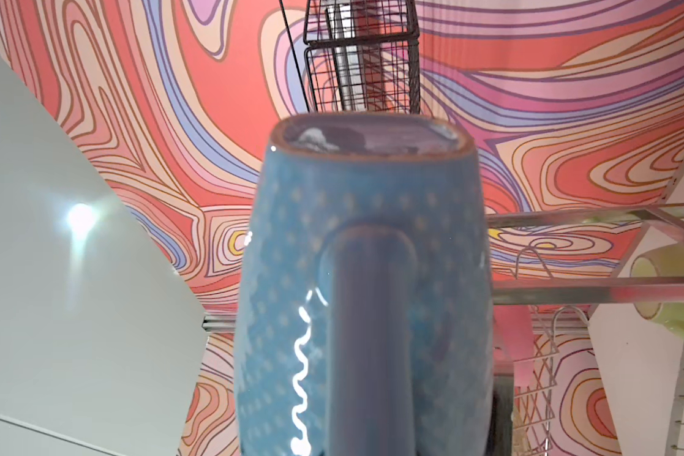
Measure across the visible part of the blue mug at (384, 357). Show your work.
True size ≈ 6.3 cm
Opposite edges: (235, 357), (490, 357)
Apparent size = 490 - 235 = 255 px
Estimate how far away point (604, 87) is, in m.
0.526
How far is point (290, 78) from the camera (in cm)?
55.8
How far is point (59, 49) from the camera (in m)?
0.555
